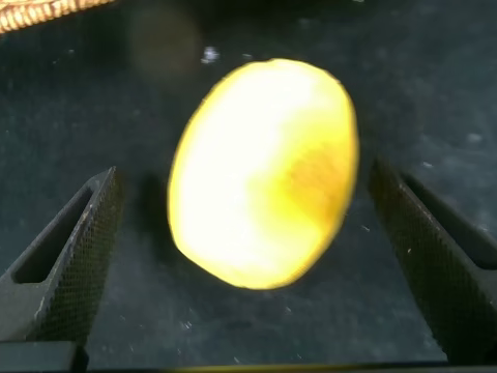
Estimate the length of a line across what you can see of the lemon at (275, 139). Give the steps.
Actual size ≈ 7.3 cm
Endpoints: (224, 280), (304, 63)
Size in pixels = √((304 - 224)² + (280 - 63)²) = 231 px
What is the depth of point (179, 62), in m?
0.14
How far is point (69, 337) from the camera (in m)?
0.09
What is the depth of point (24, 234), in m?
0.15
